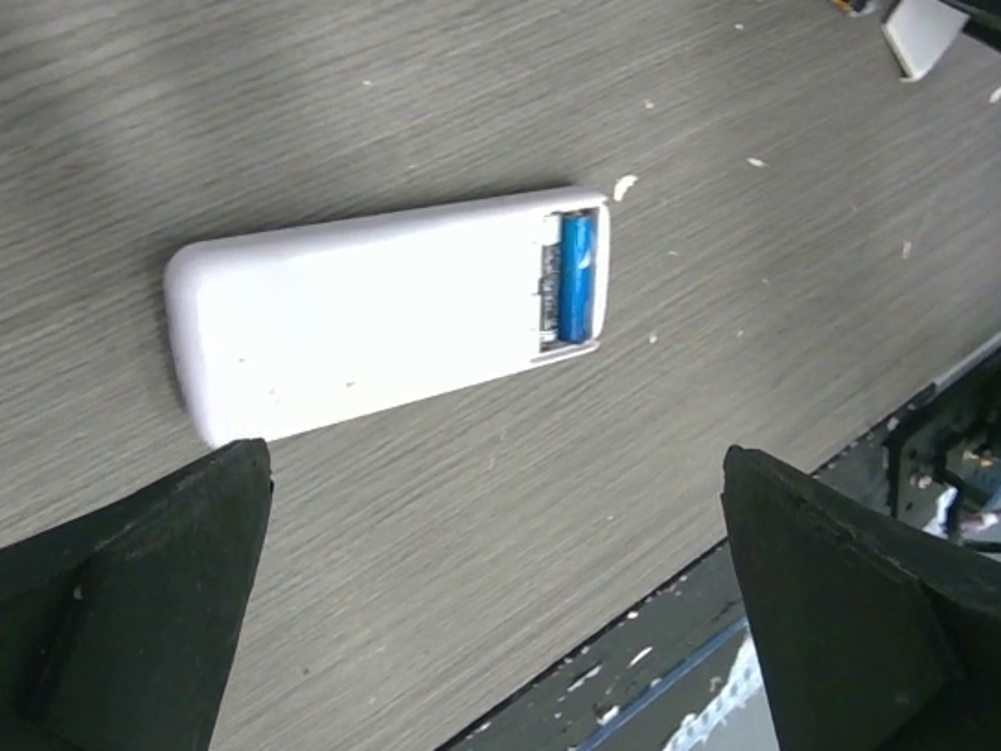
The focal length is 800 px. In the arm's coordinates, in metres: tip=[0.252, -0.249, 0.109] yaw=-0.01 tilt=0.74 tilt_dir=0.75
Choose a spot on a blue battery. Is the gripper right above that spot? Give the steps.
Blue battery: at (575, 293)
Going straight down, the gripper lands at: (333, 336)
Gap right in the picture ~ 0.083 m
Gap up in the picture ~ -0.003 m
Picture right, in the arm's axes = (cos(yaw), sin(yaw)) = (cos(-0.01), sin(-0.01)) = (1.000, -0.010)
Picture up, in the arm's axes = (-sin(yaw), cos(yaw)) = (0.010, 1.000)
Move = gap right * picture right + gap up * picture up = 0.083 * (1.000, -0.010) + (-0.003) * (0.010, 1.000) = (0.083, -0.004) m
Target = tip + move = (0.252, -0.249) + (0.083, -0.004) = (0.335, -0.253) m
Length of the move = sqrt(0.083**2 + (-0.004)**2) = 0.083 m
Lined up (within 0.02 m)? 0.083 >= 0.02, so no
